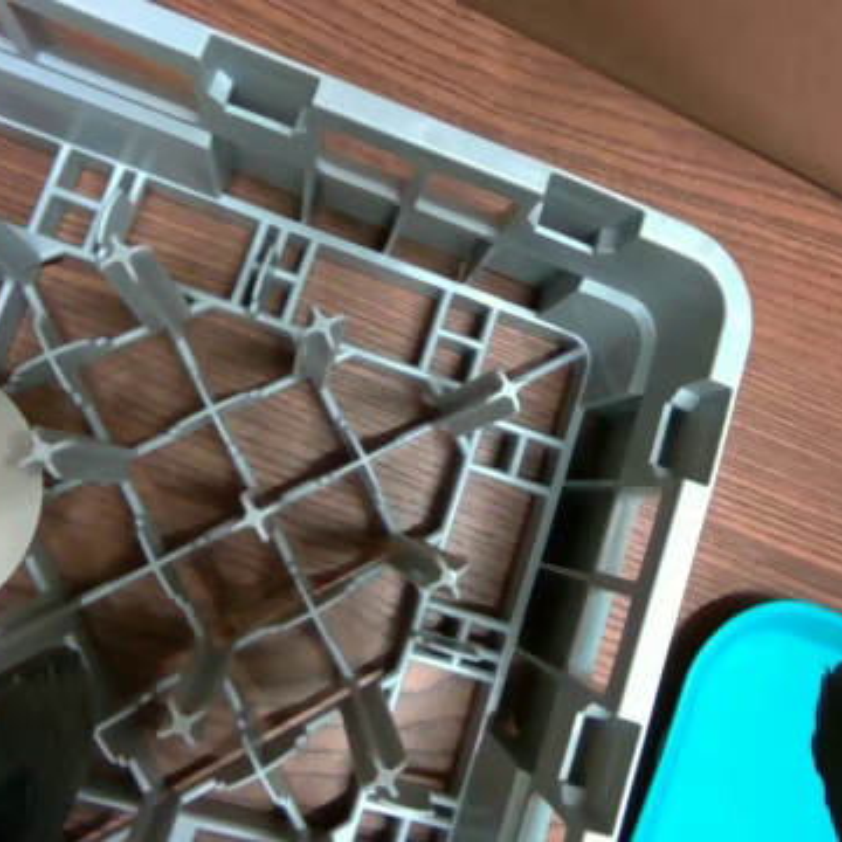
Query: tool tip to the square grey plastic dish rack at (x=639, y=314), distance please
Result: I'd put it at 18.5 centimeters.
